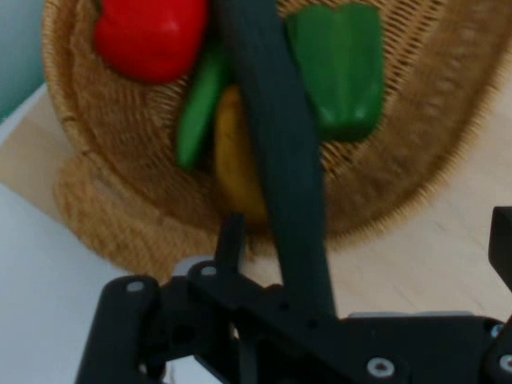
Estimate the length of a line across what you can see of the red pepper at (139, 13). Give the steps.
Physical size ≈ 6.2 cm
Edges: (101, 5), (205, 27)
Size in pixels = √((205 - 101)² + (27 - 5)²) = 106 px
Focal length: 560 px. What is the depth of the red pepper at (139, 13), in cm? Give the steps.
Depth = focal length · physical size / size in pixels = 560 · 6.2 / 106 = 32.8 cm
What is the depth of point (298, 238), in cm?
25.2
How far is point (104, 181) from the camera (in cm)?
29.9
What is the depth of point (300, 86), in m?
0.293
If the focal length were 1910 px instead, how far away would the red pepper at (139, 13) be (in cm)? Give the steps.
Depth = focal length · physical size / size in pixels = 1910 · 6.2 / 106 = 111.7 cm
